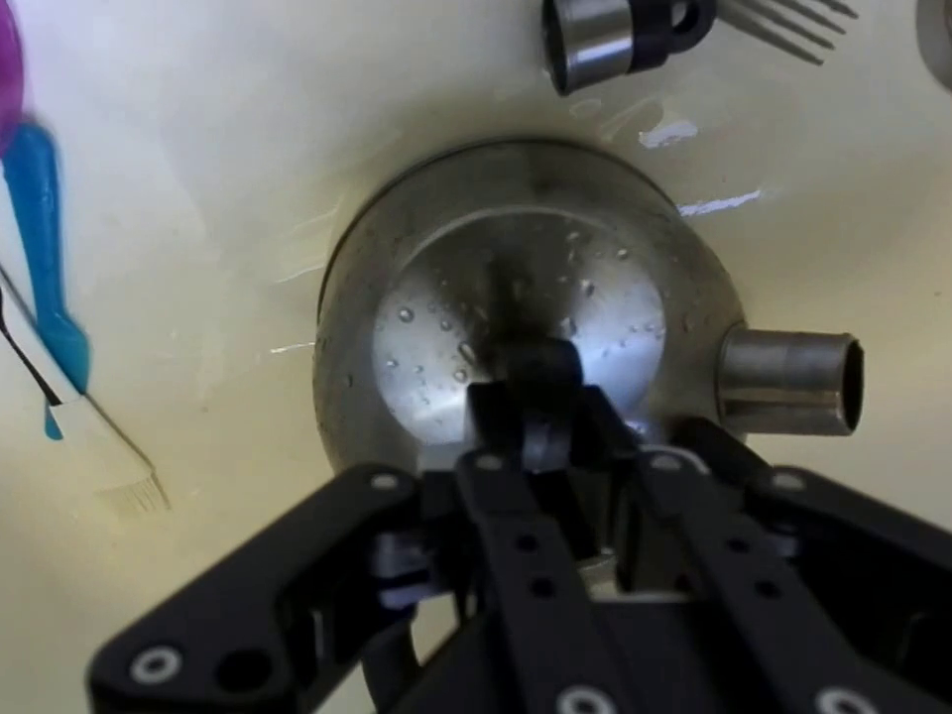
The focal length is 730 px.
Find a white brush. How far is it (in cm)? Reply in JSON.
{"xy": [101, 451], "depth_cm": 40.2}
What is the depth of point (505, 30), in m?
0.298
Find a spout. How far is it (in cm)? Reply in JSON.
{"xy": [792, 381], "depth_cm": 21.3}
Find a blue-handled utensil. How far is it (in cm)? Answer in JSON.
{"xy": [43, 248], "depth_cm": 34.2}
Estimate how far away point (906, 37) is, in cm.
30.3
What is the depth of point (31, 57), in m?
0.298
